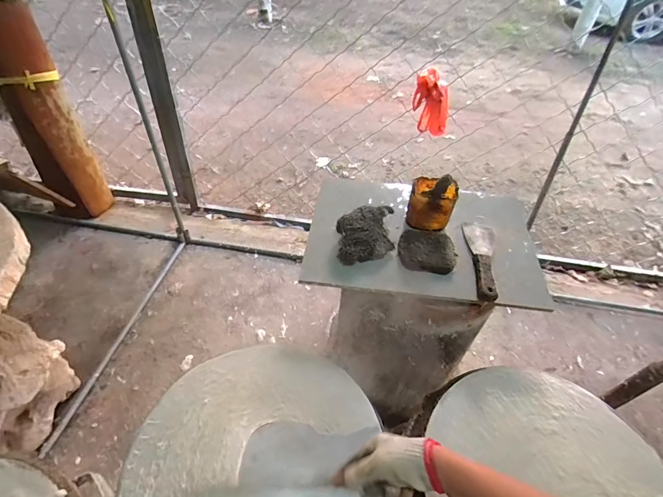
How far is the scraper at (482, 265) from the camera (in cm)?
73.8
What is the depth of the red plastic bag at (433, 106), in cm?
165.1
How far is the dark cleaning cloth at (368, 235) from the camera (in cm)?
75.9
